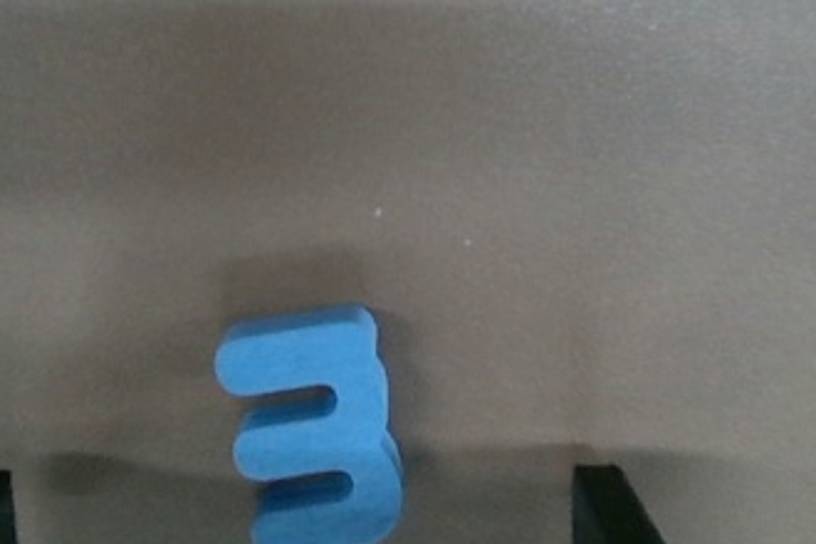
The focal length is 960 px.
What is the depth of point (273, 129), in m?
0.141
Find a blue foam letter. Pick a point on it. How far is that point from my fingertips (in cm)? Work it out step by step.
Where the fingertips would meet: at (293, 488), depth ≈ 16.4 cm
Blue foam letter: at (320, 456), depth ≈ 14.1 cm
Forward = object depth - fingertip depth = 14.1 - 16.4 = -2.3 cm
Right of the fingertips ≈ 0.5 cm
Down from the fingertips ≈ -1.3 cm
Straight-line distance = √(forward² + right² + down²) = √((-2.3)² + 0.5² + (-1.3)²) = 2.7 cm
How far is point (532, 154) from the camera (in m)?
0.141
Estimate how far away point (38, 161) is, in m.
0.142
